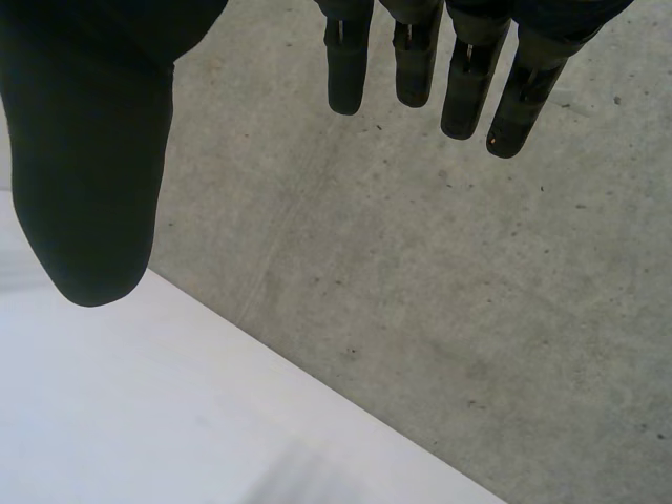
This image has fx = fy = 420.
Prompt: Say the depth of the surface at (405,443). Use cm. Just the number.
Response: 65.6

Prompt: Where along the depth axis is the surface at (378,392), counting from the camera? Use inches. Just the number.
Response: 27.1

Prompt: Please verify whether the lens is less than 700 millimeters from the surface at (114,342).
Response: Yes

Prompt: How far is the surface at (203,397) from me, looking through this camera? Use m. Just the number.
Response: 0.530

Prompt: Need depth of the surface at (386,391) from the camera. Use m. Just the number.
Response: 0.685

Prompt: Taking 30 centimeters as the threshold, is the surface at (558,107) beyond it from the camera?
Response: Yes

